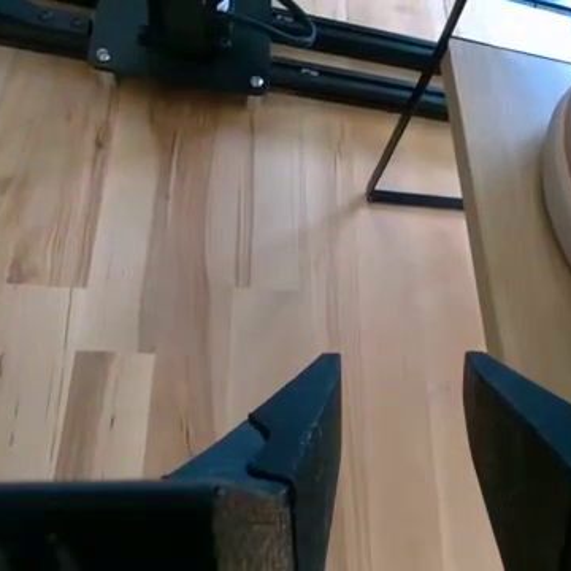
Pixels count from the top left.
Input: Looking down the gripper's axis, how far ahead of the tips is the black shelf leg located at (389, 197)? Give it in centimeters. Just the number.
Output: 31.0
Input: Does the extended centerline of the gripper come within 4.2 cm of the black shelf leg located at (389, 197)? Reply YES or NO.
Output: YES
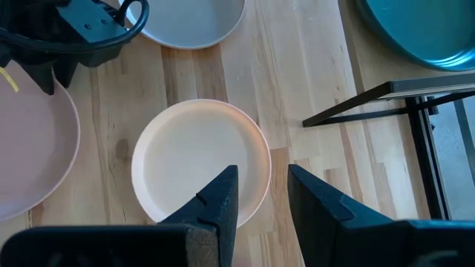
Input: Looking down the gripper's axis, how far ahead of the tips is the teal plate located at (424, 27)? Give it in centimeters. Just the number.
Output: 18.9
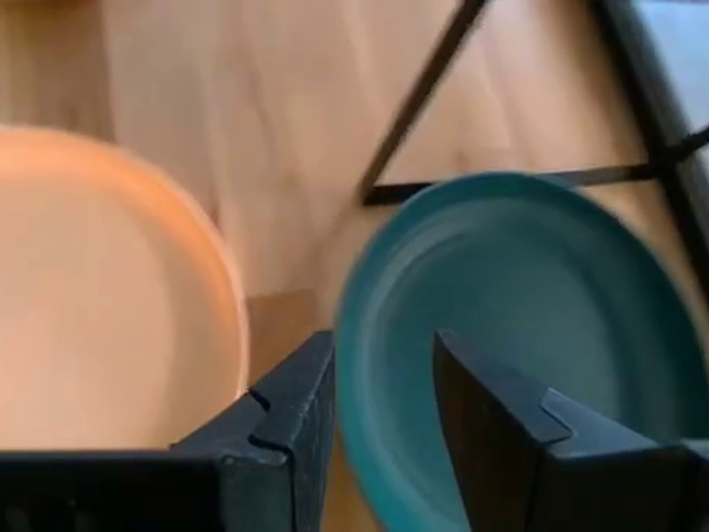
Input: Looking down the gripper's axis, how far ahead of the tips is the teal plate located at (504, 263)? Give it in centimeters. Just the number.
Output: 14.1
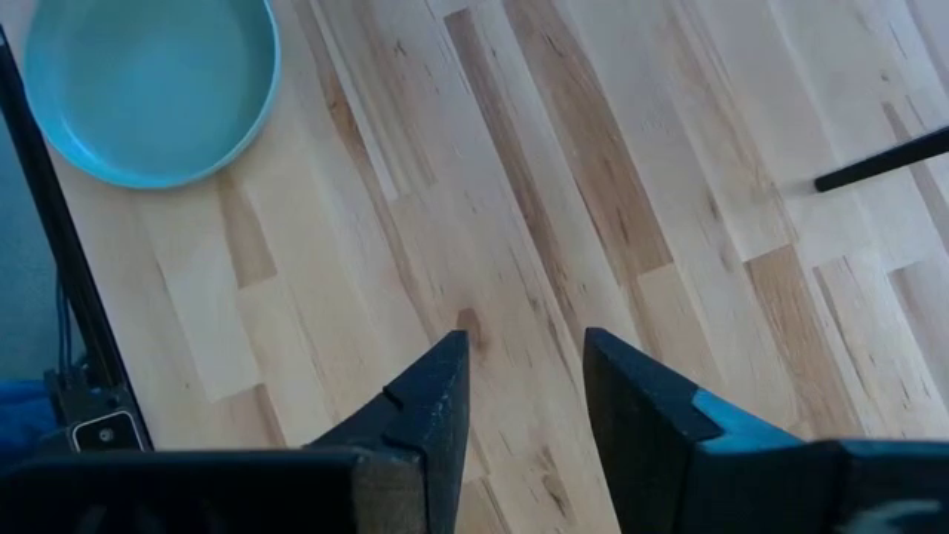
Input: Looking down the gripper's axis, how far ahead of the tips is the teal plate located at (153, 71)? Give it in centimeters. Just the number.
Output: 29.3
